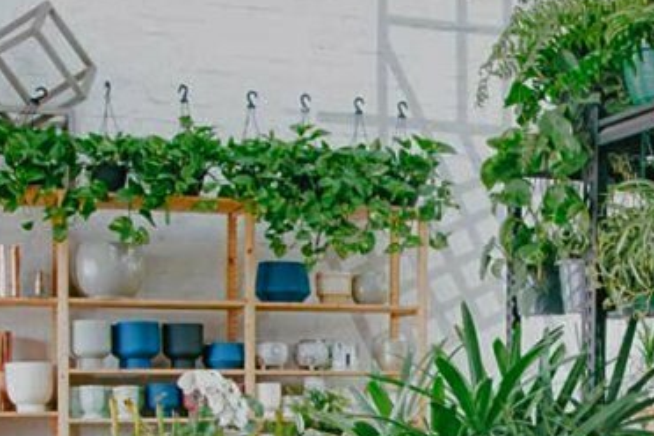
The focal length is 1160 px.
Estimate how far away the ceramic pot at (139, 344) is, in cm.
553.9
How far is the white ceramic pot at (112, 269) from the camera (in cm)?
548.0
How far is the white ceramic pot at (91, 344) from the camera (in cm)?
549.2
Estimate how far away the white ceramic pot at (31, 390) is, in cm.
539.1
